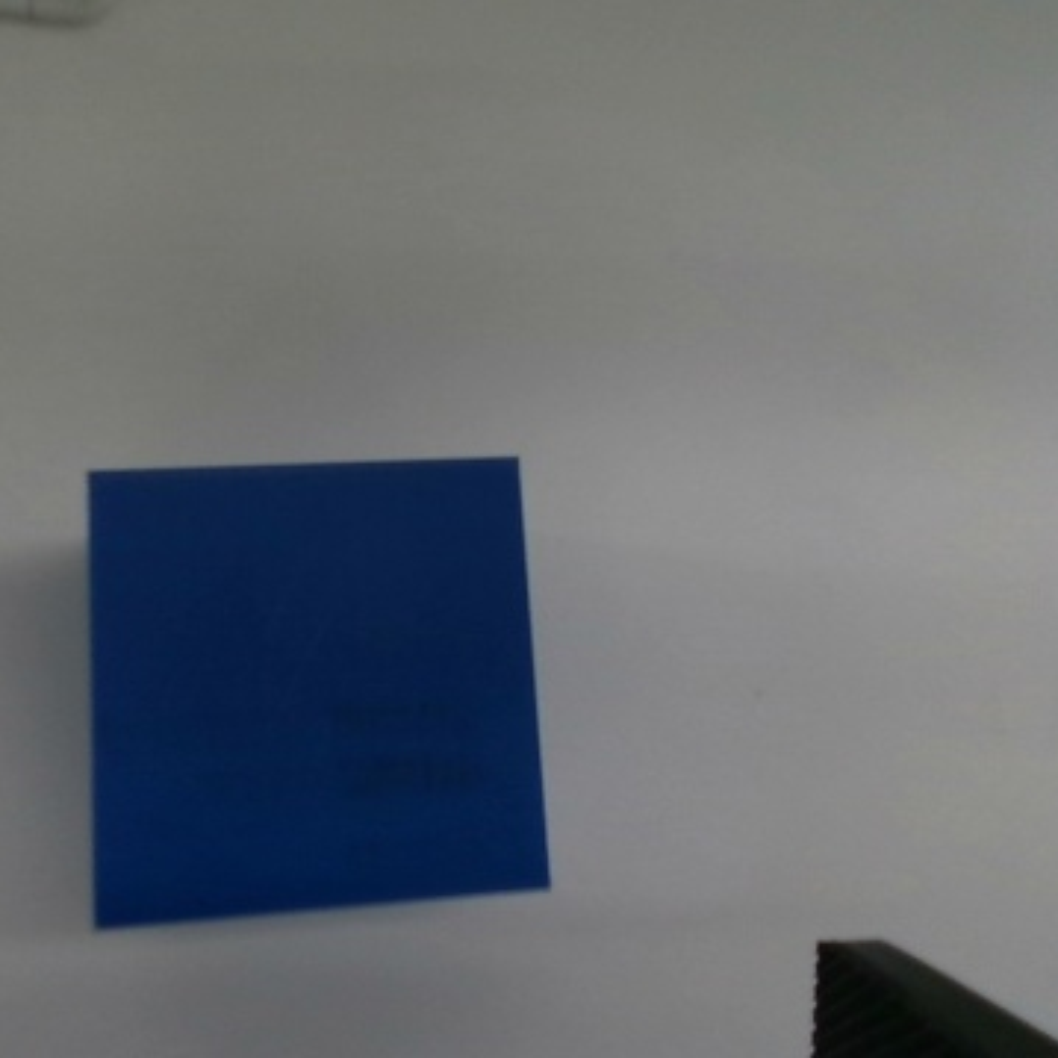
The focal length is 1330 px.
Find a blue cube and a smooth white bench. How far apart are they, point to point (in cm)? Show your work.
Blue cube: pixel (316, 691), depth ≈ 14.7 cm
Smooth white bench: pixel (944, 349), depth ≈ 19.8 cm
Offset in the image plane ≈ 9.9 cm
Depth offset = 19.8 − 14.7 = 5.1 cm
Total distance = √(offset in the image plane² + depth offset²) = √(9.9² + 5.1²) = 11.1 cm
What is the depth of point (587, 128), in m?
0.198
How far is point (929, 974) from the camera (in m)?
0.106
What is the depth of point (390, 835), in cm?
14.7
